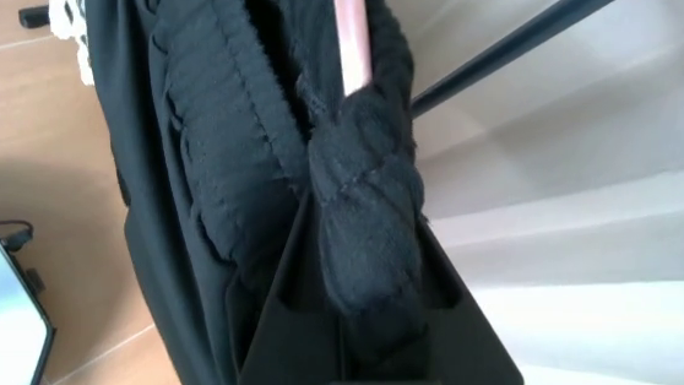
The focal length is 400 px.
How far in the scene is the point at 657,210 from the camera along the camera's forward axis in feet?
1.695

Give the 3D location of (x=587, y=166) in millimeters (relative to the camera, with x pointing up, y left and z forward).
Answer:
(37, -343, 561)

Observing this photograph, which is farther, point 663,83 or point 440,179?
point 440,179

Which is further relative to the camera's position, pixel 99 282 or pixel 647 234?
pixel 99 282

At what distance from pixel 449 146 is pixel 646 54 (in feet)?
1.104

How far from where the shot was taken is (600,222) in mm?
590

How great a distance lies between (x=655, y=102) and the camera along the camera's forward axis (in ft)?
1.509

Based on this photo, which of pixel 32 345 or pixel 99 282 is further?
pixel 99 282

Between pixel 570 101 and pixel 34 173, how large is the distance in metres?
1.167

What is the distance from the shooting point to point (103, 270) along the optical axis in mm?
989

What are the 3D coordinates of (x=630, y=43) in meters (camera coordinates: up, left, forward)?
(0.166, -0.321, 0.451)

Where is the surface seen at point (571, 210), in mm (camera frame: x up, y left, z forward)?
(-28, -354, 617)

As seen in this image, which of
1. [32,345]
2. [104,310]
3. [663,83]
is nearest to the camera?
[663,83]

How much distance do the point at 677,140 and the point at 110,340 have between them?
118.1 centimetres

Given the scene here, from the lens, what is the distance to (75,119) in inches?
40.41

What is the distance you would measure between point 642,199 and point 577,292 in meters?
0.234

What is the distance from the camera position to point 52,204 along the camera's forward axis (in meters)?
0.963

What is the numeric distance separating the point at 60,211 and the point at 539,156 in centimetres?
108.9

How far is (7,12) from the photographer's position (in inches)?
39.30

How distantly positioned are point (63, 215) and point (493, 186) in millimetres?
1022

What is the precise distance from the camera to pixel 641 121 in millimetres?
481

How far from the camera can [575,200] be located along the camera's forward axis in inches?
23.75

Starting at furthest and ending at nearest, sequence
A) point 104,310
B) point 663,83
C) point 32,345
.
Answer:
point 104,310 > point 32,345 > point 663,83
